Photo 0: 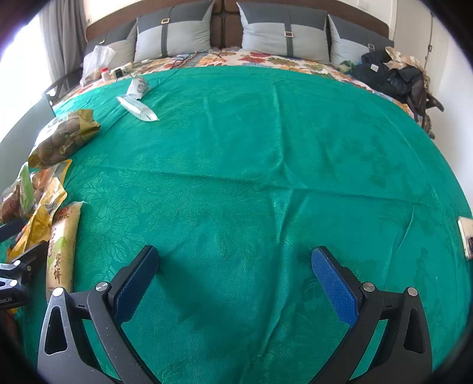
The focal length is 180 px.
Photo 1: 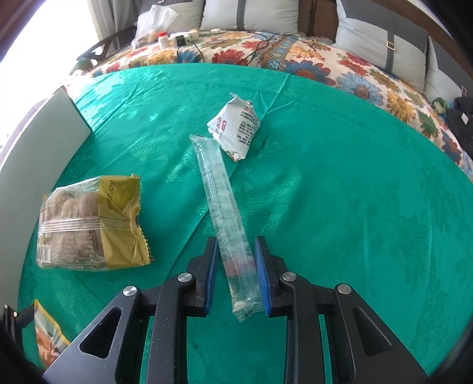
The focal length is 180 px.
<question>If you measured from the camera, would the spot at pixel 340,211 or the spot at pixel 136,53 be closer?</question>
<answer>Pretty sure it's the spot at pixel 340,211.</answer>
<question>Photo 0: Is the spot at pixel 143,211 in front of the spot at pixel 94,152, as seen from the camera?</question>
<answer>Yes.</answer>
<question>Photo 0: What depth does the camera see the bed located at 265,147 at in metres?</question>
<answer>0.172 meters, roughly.</answer>
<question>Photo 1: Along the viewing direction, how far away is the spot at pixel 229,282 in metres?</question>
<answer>Depth: 0.104 meters.</answer>
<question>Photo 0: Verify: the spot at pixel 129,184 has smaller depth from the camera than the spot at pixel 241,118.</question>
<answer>Yes.</answer>
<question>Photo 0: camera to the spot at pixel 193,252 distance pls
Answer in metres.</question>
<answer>That's 0.111 meters.</answer>
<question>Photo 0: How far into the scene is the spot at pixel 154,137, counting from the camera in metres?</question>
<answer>0.188 meters.</answer>
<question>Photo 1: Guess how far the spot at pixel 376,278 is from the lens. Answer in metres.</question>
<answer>Approximately 0.100 meters.</answer>
